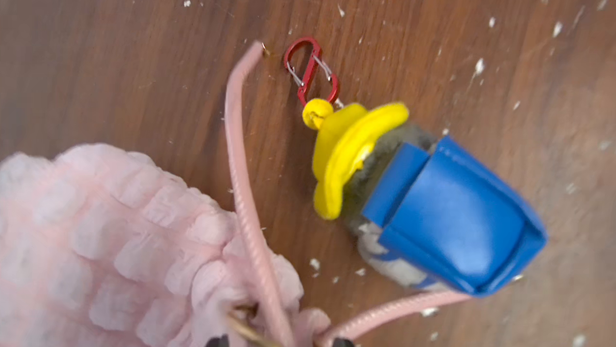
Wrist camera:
Q: How much must you move, and which ways, to put your fingers on the red clasp seen at (310,70)? Use a full sentence.
A: The fingertips will meet the red clasp seen at (310,70) after a gripper-frame move of 0.7 in to the right, 1.7 in up and 4.6 in forward.
Q: How far across, left or right, is the pale-pink quilted bag seen at (76,262) from the jaws? Use a full sentence.
A: Centering the tool tip on the pale-pink quilted bag seen at (76,262) calls for a sideways translation of 3.2 in to the left.
Q: Estimate the camera's range to the pale-pink quilted bag seen at (76,262). Use a full sentence.
A: The distance from the camera to the pale-pink quilted bag seen at (76,262) is 5.2 in.
